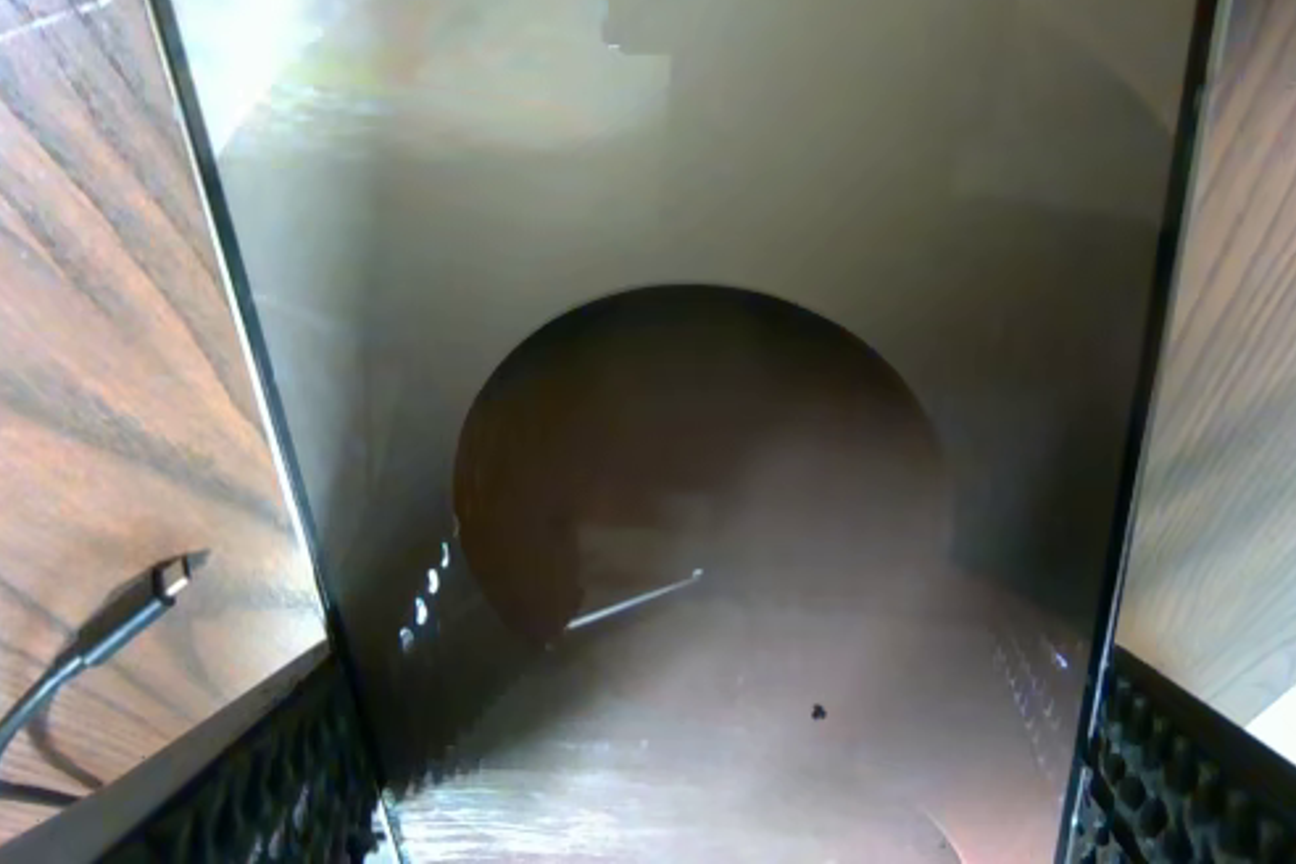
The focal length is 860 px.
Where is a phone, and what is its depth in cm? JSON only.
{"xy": [696, 190], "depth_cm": 6.8}
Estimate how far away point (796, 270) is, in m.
0.070
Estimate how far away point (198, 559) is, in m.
0.215
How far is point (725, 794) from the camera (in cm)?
9.0
